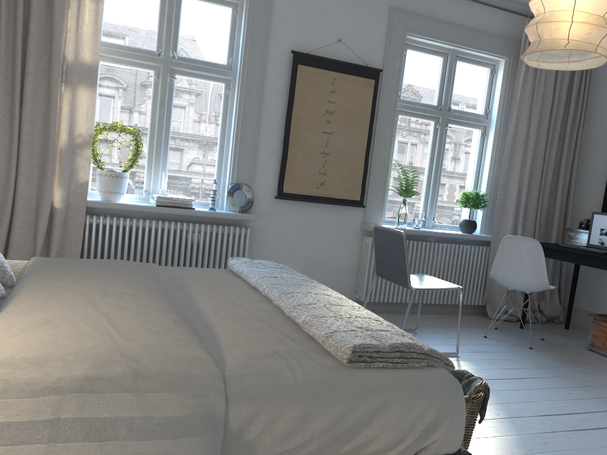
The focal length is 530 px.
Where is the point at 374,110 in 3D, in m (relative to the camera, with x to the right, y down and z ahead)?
(0.59, -1.04, 4.31)

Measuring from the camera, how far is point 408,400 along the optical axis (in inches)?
54.6

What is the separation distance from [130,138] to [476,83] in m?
3.10

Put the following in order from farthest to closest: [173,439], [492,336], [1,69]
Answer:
[492,336]
[1,69]
[173,439]

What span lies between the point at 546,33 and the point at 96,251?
3094 millimetres

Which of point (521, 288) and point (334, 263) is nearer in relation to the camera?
point (521, 288)

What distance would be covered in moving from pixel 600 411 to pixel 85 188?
3.34m

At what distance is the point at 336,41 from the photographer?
13.6 ft

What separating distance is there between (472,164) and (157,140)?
2.86 meters

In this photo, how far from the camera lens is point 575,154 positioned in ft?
15.9

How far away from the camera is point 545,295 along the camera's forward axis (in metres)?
4.84

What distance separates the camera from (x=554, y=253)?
4288 millimetres

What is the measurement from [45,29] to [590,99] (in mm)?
4597

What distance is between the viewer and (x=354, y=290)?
4.51 metres

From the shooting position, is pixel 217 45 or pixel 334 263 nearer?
pixel 217 45

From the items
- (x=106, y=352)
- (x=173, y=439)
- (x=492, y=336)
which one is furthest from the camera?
(x=492, y=336)

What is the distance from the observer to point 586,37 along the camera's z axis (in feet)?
6.06

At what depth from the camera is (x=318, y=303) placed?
1857mm

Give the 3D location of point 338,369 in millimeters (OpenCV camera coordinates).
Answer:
(93, 354, 1407)

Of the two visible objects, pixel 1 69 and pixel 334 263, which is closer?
pixel 1 69

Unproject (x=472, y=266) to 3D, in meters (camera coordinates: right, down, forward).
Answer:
(1.53, 0.27, 4.78)

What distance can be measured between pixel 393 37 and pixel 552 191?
6.79 ft

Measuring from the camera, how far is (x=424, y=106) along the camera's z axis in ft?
15.2
